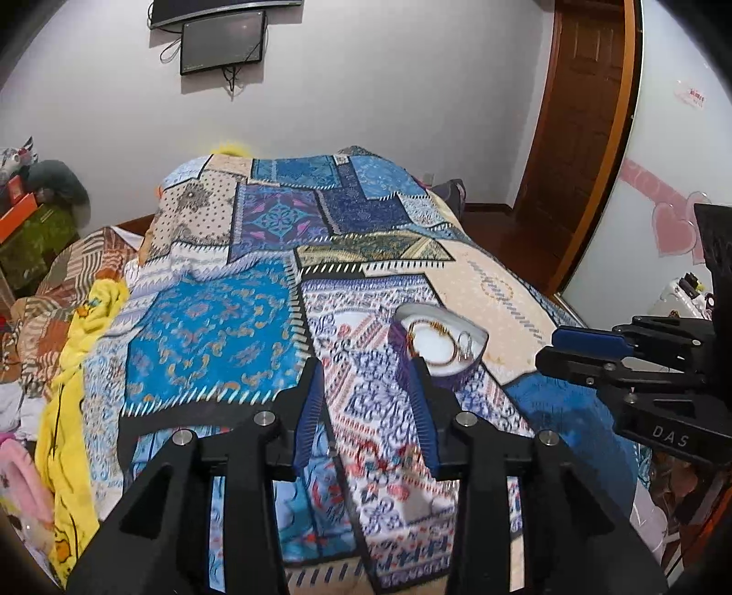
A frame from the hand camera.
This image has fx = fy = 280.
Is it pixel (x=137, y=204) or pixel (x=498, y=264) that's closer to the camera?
Pixel (x=498, y=264)
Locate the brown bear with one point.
Brown bear not visible
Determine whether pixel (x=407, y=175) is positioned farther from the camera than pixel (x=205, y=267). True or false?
True
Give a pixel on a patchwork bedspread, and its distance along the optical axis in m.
(x=206, y=330), 0.263 m
